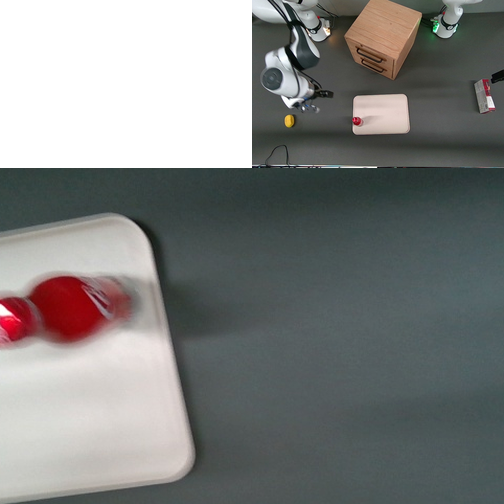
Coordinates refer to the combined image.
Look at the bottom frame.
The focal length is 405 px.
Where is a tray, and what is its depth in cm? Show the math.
Position in the image: (36, 429)
Opposite edges: (15, 231), (49, 497)
Apparent span = sqrt((49 - 15)^2 + (497 - 231)^2) = 268 px
True span: about 27.5 cm
Distance = focal length * true span / apparent span = 405 * 27.5 / 268 = 41.6 cm
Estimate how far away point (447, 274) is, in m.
0.38
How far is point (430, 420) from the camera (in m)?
0.41
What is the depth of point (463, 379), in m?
0.40
